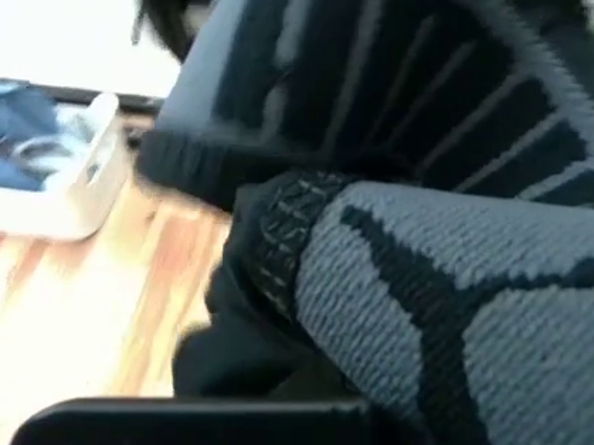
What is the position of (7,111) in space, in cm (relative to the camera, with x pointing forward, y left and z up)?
(46.3, 26.3, 10.2)

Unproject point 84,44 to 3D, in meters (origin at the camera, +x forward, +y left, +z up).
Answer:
(0.687, 0.292, 0.247)

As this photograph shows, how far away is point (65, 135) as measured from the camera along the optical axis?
487 mm

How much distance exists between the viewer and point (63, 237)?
19.29 inches

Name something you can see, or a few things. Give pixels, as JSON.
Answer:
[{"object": "grey-black sock", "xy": [472, 299]}]

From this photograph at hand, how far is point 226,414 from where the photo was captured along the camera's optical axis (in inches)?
1.41

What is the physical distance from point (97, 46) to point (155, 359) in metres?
0.478

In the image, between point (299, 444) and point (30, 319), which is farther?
point (30, 319)

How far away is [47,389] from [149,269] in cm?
12.9

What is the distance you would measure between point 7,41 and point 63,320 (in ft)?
1.485

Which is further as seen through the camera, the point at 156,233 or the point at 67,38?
the point at 67,38

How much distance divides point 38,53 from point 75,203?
1.097 ft

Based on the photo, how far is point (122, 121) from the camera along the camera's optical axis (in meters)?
0.581

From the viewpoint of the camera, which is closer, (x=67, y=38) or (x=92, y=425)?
(x=92, y=425)

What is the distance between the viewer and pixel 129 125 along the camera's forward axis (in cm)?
57.7

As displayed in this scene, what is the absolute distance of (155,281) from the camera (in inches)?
18.39

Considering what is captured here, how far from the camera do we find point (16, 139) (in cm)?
47.2

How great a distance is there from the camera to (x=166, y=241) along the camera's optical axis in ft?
1.626
